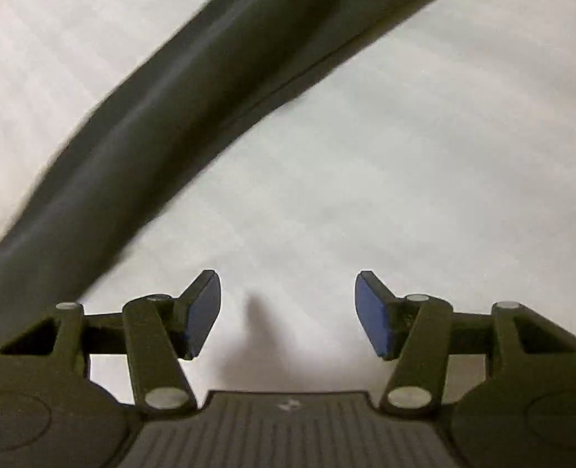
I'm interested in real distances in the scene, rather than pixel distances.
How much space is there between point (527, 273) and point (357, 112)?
0.411 ft

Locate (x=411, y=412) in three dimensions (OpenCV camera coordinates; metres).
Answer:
(0.020, 0.030, 0.063)

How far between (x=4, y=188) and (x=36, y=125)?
2.80 inches

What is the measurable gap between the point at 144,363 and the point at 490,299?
161 millimetres

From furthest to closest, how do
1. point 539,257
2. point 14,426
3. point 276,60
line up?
point 276,60 → point 539,257 → point 14,426

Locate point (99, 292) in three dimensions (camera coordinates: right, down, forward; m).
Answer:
(-0.132, 0.043, 0.270)

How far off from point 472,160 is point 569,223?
0.060m

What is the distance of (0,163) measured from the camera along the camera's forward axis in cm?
35.7

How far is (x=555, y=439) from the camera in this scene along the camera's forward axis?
0.161ft

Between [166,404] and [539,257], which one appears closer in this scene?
[166,404]

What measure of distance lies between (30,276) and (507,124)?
1.133 feet

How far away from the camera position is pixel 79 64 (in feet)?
1.103

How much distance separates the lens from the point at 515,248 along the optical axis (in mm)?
179

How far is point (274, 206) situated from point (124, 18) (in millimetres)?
250

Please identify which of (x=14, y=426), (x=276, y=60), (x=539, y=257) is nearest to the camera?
(x=14, y=426)

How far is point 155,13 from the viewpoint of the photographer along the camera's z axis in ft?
1.014

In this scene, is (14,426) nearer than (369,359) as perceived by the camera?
Yes

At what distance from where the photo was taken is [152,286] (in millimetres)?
253

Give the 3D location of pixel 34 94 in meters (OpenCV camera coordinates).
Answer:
(-0.265, -0.139, 0.358)

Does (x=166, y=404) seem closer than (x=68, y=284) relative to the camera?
Yes

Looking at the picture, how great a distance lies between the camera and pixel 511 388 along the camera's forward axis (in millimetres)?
63

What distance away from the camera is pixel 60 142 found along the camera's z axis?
32.0 cm

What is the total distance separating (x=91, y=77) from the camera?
323mm
